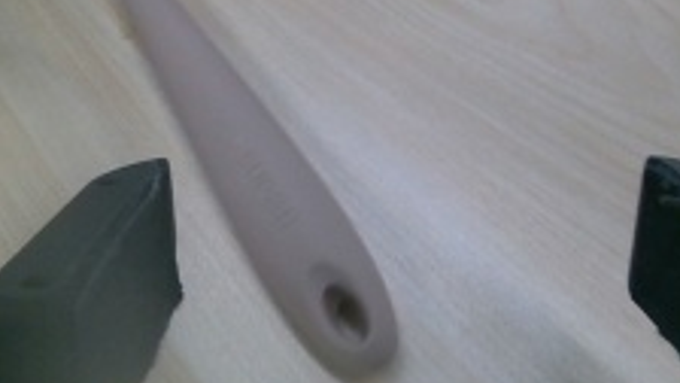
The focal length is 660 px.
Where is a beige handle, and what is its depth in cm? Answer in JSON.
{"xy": [308, 256], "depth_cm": 14.9}
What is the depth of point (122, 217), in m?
0.082
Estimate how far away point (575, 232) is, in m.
0.150
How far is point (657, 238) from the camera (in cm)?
9.1
